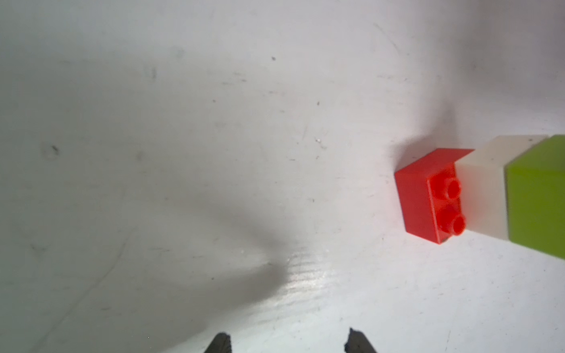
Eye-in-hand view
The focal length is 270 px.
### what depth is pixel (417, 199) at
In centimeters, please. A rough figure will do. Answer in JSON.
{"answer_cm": 12}

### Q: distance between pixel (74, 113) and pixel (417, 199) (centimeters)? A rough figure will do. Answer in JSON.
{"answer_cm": 13}

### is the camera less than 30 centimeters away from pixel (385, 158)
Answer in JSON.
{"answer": true}

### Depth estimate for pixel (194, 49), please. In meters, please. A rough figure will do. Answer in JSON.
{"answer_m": 0.09}

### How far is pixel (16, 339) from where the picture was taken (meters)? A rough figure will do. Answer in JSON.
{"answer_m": 0.08}

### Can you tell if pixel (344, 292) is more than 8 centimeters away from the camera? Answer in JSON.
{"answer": true}

